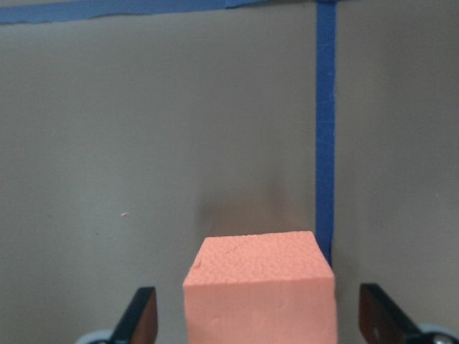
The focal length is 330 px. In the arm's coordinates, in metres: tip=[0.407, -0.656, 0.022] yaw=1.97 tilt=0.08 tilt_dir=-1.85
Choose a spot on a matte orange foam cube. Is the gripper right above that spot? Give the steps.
Matte orange foam cube: pixel (257, 289)
Spot straight below the gripper: (255, 292)
Gap right in the picture ≈ 0.001 m
Gap up in the picture ≈ 0.015 m
Picture right, in the arm's axes = (cos(yaw), sin(yaw)) = (cos(1.97), sin(1.97)) = (-0.389, 0.921)
Picture up, in the arm's axes = (-sin(yaw), cos(yaw)) = (-0.921, -0.389)
Move = gap right * picture right + gap up * picture up = 0.001 * (-0.389, 0.921) + 0.015 * (-0.921, -0.389) = (-0.014, -0.005) m
New position = tip + move = (0.407, -0.656) + (-0.014, -0.005) = (0.393, -0.661) m
Length of the move = sqrt((-0.014)^2 + (-0.005)^2) = 0.015 m
Lined up (within 0.02 m)? 0.015 < 0.02, so yes
